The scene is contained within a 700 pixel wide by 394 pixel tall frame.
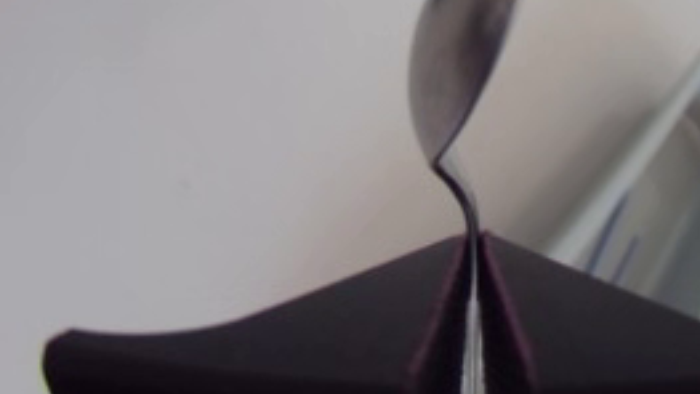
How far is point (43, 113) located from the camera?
0.218 m

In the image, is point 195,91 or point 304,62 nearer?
point 195,91

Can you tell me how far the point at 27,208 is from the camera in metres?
0.205

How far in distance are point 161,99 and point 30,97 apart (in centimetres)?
5.6

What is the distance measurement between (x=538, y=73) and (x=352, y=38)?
4.80 inches

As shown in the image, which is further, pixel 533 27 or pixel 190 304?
pixel 533 27

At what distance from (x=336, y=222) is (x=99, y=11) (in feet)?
0.452

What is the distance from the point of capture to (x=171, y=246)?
8.84 inches

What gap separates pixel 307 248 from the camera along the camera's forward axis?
0.808ft

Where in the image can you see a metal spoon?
(472, 41)

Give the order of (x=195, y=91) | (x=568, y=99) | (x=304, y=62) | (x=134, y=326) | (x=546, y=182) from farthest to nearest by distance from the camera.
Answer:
(x=568, y=99) > (x=546, y=182) > (x=304, y=62) > (x=195, y=91) > (x=134, y=326)

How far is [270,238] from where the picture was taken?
24.2 cm

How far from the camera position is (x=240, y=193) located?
244 mm

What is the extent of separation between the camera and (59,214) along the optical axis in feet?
0.689

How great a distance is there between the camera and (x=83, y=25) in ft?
0.776

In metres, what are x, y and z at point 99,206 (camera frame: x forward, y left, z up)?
(0.217, 0.096, -0.007)

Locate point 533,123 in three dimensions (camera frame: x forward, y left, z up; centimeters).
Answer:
(32.5, -10.2, 4.0)

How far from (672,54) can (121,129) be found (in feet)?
1.327
